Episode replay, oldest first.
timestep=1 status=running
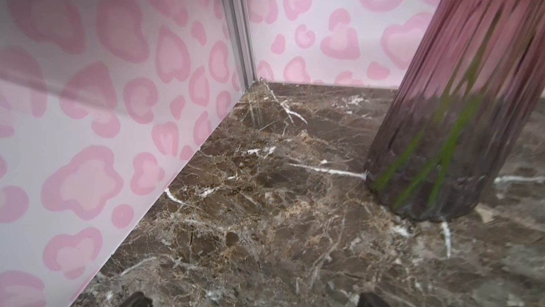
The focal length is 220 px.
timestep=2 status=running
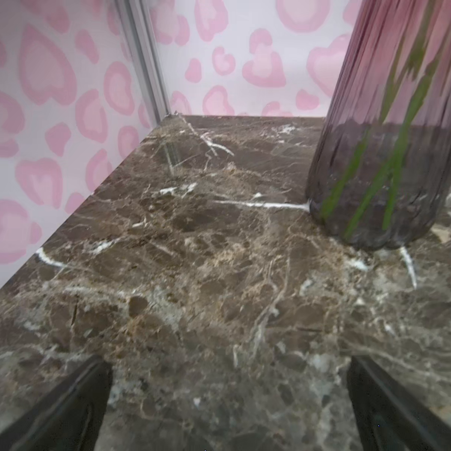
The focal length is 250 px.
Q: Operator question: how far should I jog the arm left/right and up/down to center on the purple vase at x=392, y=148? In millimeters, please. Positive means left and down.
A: (-101, -58)
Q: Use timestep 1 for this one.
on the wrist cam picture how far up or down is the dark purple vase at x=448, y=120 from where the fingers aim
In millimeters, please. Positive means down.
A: -54
